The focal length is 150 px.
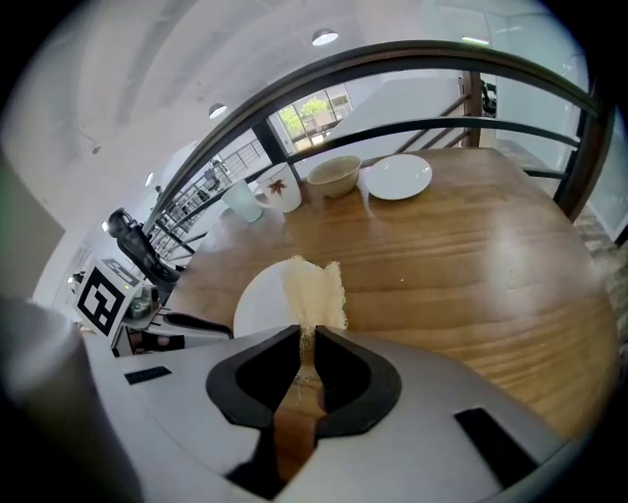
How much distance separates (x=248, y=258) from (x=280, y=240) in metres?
0.078

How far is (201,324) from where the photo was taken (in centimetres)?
17.0

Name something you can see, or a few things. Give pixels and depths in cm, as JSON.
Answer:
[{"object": "pale yellow sponge", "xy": [316, 290], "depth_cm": 11.9}]

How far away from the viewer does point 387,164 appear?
0.275m

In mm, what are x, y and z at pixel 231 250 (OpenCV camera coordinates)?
(-208, -8, 350)

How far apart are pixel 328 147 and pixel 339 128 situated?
1.354 m

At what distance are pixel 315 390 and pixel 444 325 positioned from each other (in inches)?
5.46

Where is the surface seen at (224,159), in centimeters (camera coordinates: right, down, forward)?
(-265.9, -279.0, 364.1)

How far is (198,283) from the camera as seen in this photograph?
328 mm

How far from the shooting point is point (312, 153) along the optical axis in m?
0.436

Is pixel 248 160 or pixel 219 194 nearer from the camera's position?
pixel 219 194

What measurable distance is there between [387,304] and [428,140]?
2.056 metres

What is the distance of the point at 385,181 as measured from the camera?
0.253m

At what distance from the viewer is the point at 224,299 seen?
0.251 meters

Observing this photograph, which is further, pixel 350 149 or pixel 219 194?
pixel 350 149

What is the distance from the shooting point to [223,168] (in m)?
3.669

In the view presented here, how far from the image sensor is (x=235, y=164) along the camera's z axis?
12.920 feet
